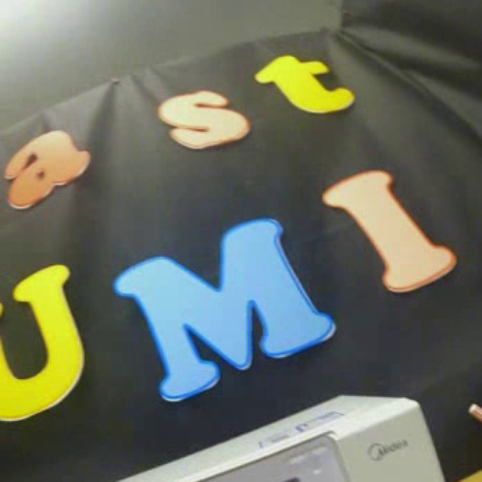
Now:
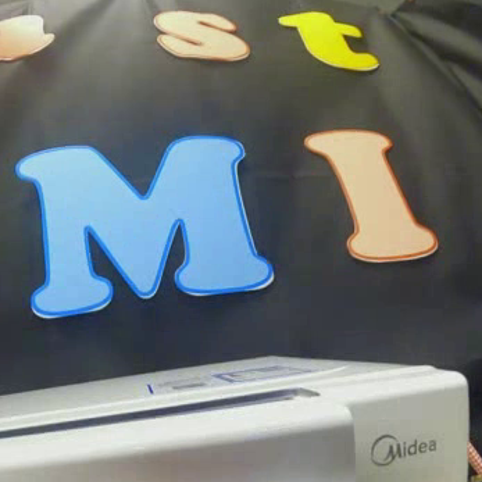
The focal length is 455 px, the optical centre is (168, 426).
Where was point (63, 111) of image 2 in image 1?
[130, 226]
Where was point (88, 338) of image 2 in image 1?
[210, 408]
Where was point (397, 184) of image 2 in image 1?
[407, 214]
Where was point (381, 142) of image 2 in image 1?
[383, 178]
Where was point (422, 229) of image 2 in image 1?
[439, 249]
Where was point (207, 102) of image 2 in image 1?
[234, 184]
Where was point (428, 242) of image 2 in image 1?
[447, 259]
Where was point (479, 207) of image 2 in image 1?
[478, 211]
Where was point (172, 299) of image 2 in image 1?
[265, 364]
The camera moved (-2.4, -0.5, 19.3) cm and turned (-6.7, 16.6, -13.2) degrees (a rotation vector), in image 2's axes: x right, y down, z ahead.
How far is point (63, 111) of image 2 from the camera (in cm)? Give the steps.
Same point in image 1: (130, 226)
Lens distortion: too large to triangulate
Estimated depth ≈ 54.5 cm
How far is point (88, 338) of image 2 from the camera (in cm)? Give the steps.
Same point in image 1: (210, 408)
Lens distortion: too large to triangulate
Estimated depth ≈ 58.9 cm
